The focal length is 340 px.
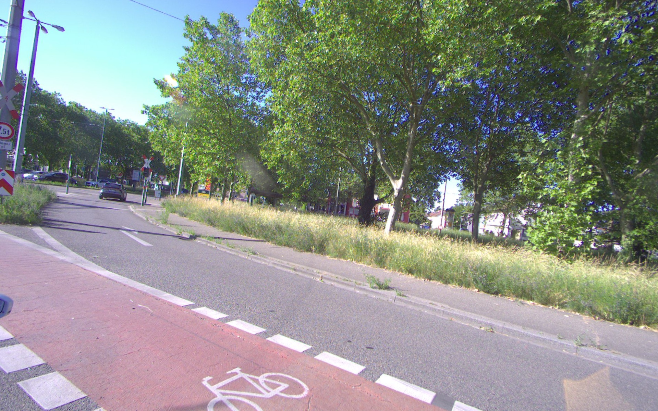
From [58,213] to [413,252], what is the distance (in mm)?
15600

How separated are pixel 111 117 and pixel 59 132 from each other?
47.4ft

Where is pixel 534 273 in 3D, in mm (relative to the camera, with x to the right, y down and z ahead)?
(5069, 1396, 8391)

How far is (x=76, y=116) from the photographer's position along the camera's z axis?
6711 cm

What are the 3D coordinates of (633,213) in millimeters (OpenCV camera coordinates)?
(13262, -60, 14811)

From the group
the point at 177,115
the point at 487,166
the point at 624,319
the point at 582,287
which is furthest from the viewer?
the point at 487,166

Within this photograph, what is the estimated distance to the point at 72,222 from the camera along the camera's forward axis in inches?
502

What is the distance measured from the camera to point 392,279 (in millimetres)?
7518

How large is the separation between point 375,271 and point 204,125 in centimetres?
2257

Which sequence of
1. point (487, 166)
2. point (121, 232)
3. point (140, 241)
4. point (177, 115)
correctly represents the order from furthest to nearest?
point (487, 166) > point (177, 115) > point (121, 232) > point (140, 241)

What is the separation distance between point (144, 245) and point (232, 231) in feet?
18.3

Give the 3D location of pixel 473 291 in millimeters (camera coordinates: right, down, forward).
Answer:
(3393, 1750, 8043)

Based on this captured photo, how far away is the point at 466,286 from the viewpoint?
27.5 feet

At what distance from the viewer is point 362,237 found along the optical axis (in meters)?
11.6

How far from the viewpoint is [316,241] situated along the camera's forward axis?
40.1 feet

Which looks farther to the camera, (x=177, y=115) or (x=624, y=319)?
(x=177, y=115)

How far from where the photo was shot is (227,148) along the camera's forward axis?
26580mm

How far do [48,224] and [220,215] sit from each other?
6027mm

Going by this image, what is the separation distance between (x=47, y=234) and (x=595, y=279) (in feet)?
47.3

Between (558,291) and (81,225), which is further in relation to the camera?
(81,225)

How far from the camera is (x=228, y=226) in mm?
15220

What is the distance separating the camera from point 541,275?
7517 millimetres

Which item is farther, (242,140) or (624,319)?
(242,140)
